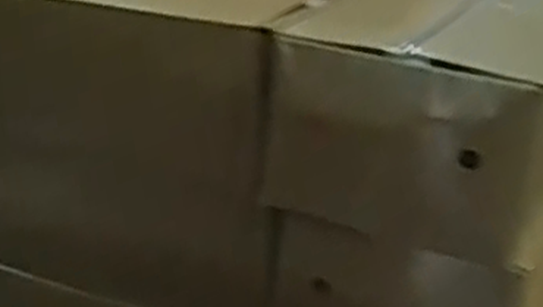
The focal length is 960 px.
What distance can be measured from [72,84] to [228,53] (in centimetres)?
19.5

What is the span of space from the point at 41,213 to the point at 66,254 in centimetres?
5.3

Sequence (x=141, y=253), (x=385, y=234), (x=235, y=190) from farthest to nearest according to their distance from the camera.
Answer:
(x=141, y=253) > (x=235, y=190) > (x=385, y=234)

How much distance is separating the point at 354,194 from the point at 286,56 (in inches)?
5.09

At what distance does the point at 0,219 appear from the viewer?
3.500ft

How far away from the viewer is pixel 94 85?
0.961m

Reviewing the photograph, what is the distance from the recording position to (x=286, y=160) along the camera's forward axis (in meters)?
0.831

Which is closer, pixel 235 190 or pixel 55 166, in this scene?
pixel 235 190

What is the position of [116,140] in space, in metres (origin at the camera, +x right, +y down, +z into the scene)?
(-0.156, -0.013, 0.972)

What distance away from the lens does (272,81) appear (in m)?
0.841

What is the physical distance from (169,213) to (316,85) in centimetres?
25.6

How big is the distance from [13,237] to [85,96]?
20.7 centimetres

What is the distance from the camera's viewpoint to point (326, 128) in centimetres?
79.7

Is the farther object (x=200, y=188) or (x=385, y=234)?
(x=200, y=188)

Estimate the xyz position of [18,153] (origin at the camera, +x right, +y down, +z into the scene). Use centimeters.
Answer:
(-27.1, 0.0, 102.9)

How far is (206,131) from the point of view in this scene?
2.984 ft

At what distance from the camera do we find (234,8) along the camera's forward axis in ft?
3.100

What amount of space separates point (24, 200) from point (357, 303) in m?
0.398

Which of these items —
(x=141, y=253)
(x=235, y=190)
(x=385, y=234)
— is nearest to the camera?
(x=385, y=234)

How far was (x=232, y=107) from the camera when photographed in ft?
2.896

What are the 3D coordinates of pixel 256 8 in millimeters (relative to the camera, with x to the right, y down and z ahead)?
(-15, -142, 943)

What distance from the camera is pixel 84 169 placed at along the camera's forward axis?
1.003m
